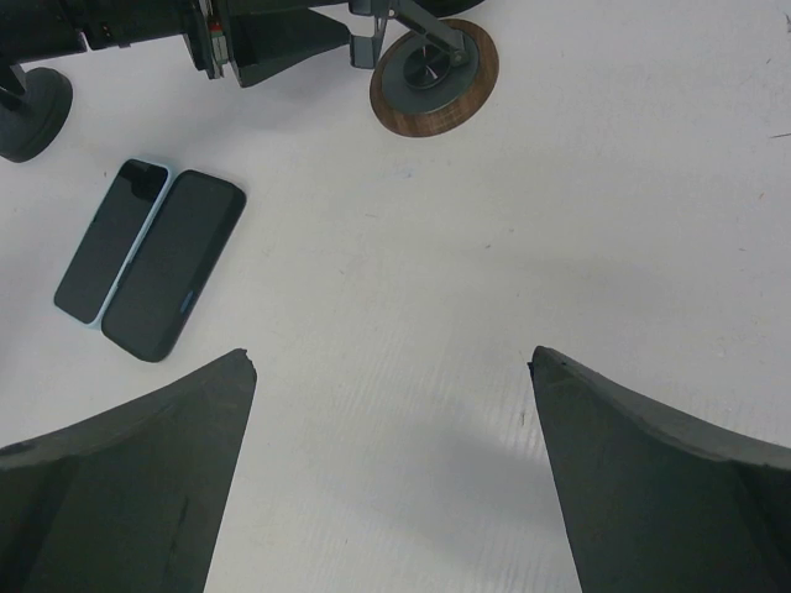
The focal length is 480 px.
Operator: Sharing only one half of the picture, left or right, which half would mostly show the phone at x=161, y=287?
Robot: Left
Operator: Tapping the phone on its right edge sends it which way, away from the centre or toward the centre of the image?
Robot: Away from the centre
